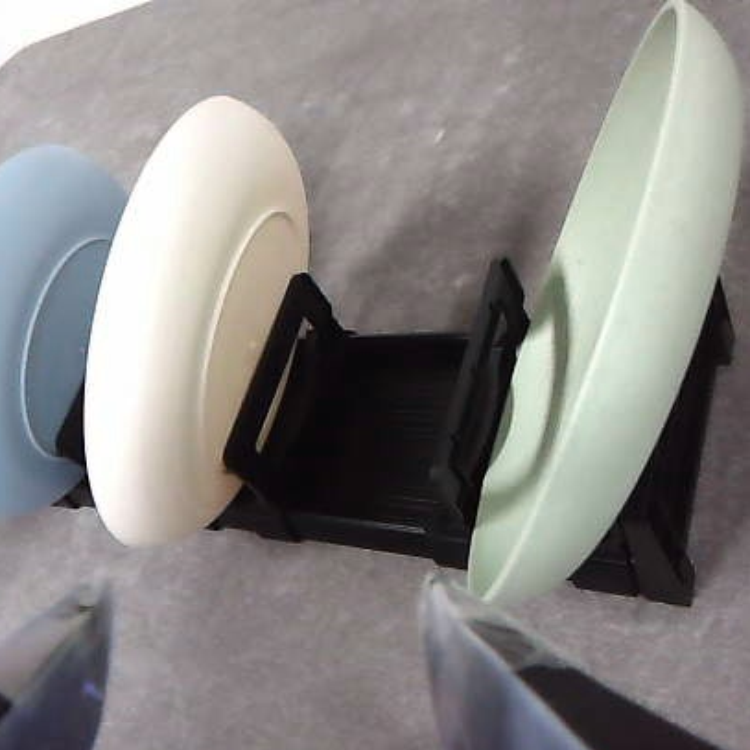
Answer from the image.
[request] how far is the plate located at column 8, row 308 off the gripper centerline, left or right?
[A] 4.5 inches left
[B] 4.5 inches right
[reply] A
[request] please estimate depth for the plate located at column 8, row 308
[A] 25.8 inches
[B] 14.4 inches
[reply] B
